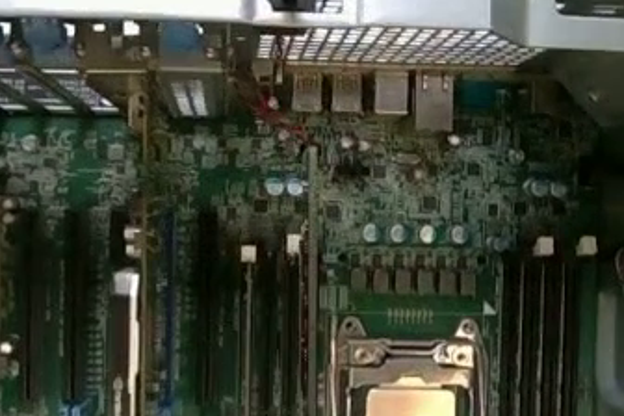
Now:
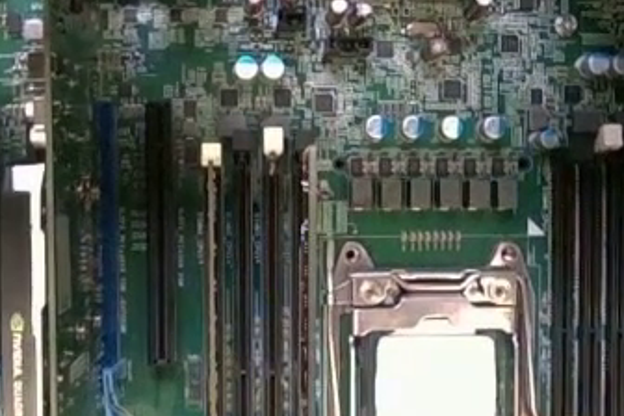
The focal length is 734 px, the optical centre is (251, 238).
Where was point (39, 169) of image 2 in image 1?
[136, 277]
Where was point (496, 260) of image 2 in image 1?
[459, 332]
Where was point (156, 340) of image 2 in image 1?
[202, 387]
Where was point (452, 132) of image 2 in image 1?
[427, 238]
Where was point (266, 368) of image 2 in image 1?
[283, 409]
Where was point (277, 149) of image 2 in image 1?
[296, 250]
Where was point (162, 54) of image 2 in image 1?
[211, 172]
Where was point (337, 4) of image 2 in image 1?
[344, 141]
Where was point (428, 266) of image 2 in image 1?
[407, 336]
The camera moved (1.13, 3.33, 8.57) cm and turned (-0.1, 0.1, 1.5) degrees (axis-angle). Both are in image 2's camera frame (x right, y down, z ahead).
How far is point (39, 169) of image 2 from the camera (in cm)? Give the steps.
In image 1: (136, 277)
Lens distortion: small
Without the rotation = (136, 277) rotated by (0.1, -0.1, -1.5) degrees = (136, 279)
Disparity in y = 279 − 169 = 110 px
Pixels from centre = 279 − 238 = 41 px
Depth = (focal length × move down − pixels from centre × move ahead) / disparity = (734 × 3.33 − 41 × 8.57) / 110 = (2444.22 − 351.37) / 110 = 2092.85 / 110 = 19.0 cm
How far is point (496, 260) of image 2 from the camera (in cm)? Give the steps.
In image 1: (459, 332)
Lens distortion: small
Without the rotation = (459, 332) rotated by (0.1, -0.1, -1.5) degrees = (460, 325)
Disparity in y = 325 − 260 = 65 px
Pixels from centre = 325 − 238 = 87 px
Depth = (focal length × move down − pixels from centre × move ahead) / disparity = (734 × 3.33 − 87 × 8.57) / 65 = (2444.22 − 745.59) / 65 = 1698.63 / 65 = 26.1 cm
